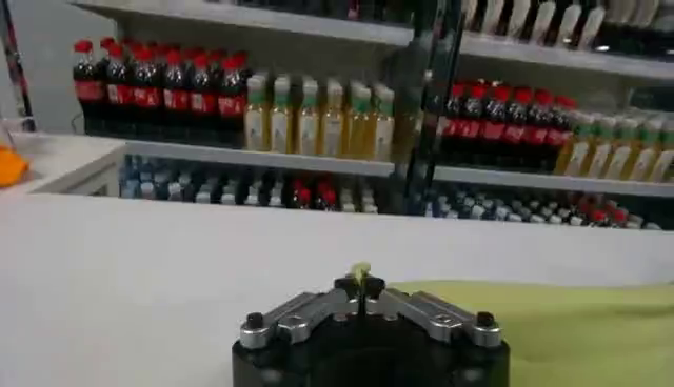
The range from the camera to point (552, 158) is 110 centimetres.
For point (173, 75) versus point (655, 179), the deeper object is point (655, 179).
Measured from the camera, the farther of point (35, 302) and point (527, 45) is point (527, 45).
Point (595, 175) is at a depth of 111 centimetres.
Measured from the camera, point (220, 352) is 26 centimetres away.
